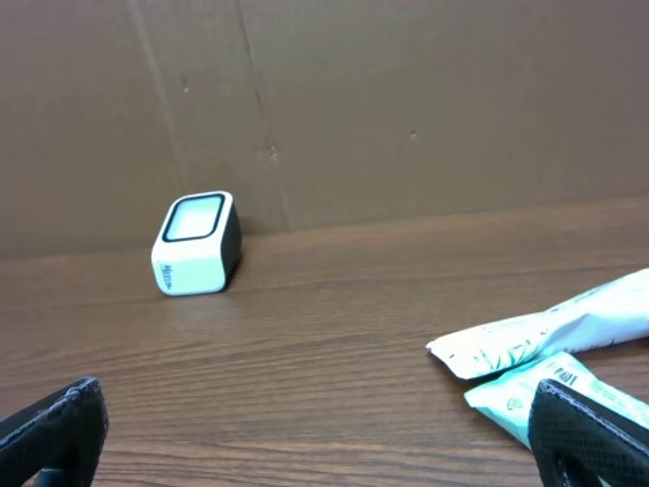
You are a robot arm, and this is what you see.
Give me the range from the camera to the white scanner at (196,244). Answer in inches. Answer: 20.3 inches
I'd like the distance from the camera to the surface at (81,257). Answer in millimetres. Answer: 712 millimetres
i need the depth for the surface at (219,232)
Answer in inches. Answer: 20.7 inches
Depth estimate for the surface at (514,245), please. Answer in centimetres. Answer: 50.8 centimetres
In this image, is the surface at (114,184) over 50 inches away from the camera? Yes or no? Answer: no
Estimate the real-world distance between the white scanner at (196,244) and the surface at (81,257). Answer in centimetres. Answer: 31.8 centimetres
